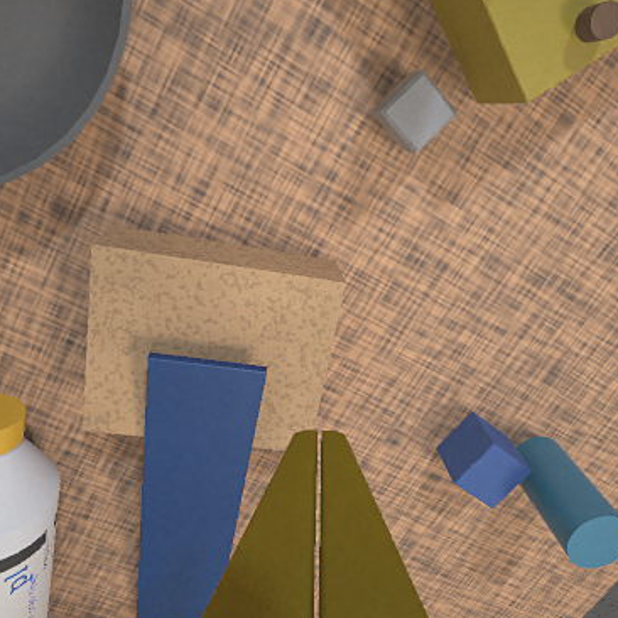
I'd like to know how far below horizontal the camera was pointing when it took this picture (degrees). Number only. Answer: 68
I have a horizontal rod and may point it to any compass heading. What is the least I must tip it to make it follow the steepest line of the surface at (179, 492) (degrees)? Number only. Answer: 12
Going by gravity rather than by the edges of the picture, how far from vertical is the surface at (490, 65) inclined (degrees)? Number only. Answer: 0
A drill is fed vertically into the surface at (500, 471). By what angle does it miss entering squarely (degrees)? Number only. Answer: 0
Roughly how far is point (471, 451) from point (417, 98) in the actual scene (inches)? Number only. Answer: 7
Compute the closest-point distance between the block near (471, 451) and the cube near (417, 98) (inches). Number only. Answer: 6
